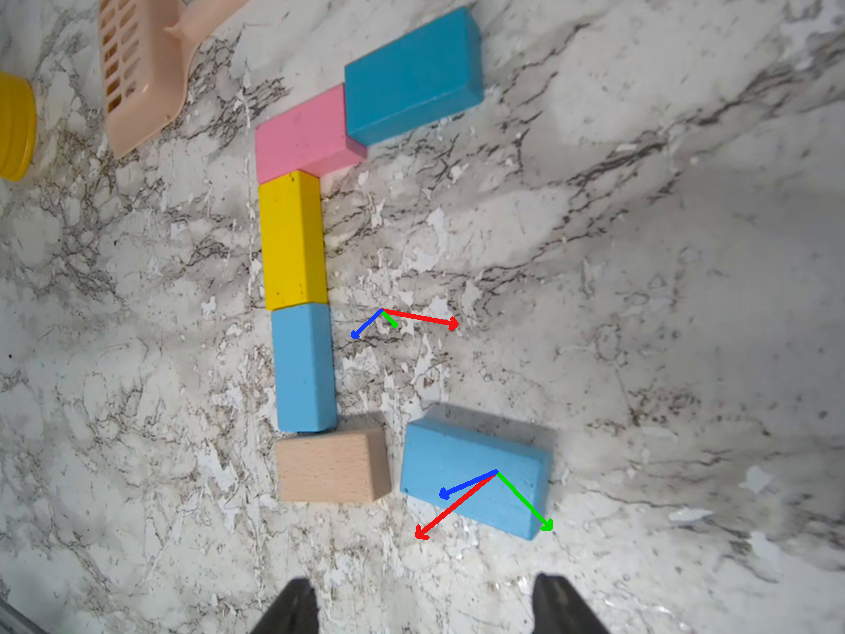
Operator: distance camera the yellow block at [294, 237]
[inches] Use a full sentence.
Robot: From the viewpoint of this photo, the yellow block at [294, 237] is 8.4 inches away.
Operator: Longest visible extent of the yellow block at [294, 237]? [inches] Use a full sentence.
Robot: Tip to tip, the yellow block at [294, 237] measures about 2.4 inches.
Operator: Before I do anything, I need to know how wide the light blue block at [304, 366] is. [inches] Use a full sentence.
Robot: The span of the light blue block at [304, 366] from edge to edge is 1.2 inches.
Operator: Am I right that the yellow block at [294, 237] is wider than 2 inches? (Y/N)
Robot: N
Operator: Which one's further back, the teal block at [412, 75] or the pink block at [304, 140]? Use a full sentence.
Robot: Comparing the teal block at [412, 75] with the pink block at [304, 140], the object at greater depth is the pink block.
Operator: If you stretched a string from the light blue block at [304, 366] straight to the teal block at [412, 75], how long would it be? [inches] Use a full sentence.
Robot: Measured in 3D, the distance from the light blue block at [304, 366] to the teal block at [412, 75] is 5.0 inches.
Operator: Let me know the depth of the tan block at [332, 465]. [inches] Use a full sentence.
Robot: The photo places the tan block at [332, 465] at a depth of 8.1 inches.
